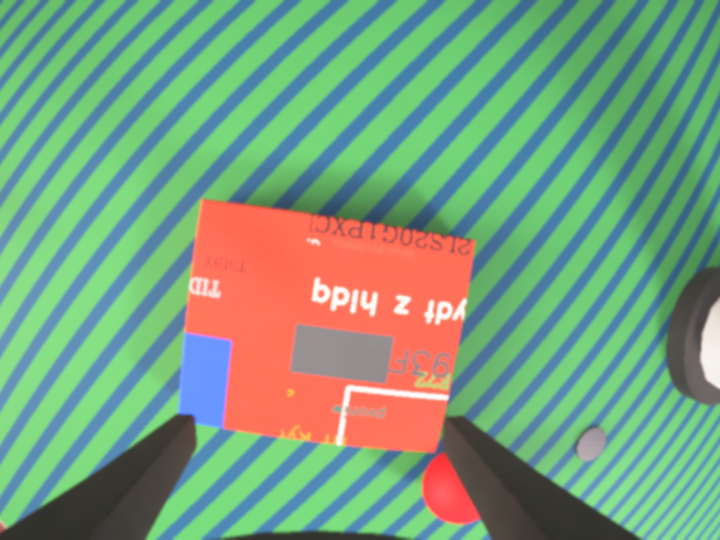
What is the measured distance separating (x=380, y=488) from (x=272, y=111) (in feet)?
0.653

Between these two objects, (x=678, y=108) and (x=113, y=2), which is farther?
(x=678, y=108)

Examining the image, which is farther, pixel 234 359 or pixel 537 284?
pixel 537 284

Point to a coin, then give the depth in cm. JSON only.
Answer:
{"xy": [590, 443], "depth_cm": 23.2}

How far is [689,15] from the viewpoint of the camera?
0.232 metres

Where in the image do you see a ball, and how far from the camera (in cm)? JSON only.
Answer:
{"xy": [446, 492], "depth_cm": 18.8}

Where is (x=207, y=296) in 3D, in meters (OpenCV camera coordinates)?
(-0.064, 0.011, 0.183)

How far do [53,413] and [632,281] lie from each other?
0.335 meters

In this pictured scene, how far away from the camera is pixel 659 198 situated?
0.232m

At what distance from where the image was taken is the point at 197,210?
203 mm

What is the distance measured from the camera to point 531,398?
0.227 meters

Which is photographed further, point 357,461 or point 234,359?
point 357,461

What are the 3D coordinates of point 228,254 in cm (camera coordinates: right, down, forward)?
(-5.5, -0.7, 18.3)

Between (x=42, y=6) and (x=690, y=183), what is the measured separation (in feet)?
1.348

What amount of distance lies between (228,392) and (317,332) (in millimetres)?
47

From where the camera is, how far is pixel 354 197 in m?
0.211

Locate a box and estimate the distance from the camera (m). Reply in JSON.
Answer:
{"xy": [321, 327], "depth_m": 0.189}

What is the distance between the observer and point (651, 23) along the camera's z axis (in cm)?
22.8

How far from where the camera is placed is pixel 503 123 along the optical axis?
0.218 metres

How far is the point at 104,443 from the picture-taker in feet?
0.665
